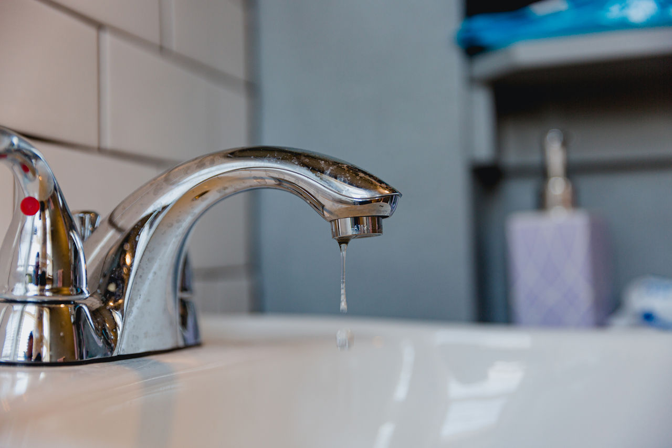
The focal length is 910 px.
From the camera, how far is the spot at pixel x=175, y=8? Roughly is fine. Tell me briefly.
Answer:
Estimated at 621 mm.
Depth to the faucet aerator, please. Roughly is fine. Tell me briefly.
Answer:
Its depth is about 409 mm.
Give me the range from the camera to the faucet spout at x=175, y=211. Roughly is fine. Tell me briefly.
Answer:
Its depth is about 444 mm.
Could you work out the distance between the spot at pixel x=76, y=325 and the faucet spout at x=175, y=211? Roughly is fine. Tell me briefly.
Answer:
About 71 mm, straight-line.
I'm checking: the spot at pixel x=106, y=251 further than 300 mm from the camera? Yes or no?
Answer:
Yes.
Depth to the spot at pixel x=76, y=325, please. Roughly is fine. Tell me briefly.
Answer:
425 mm or so.
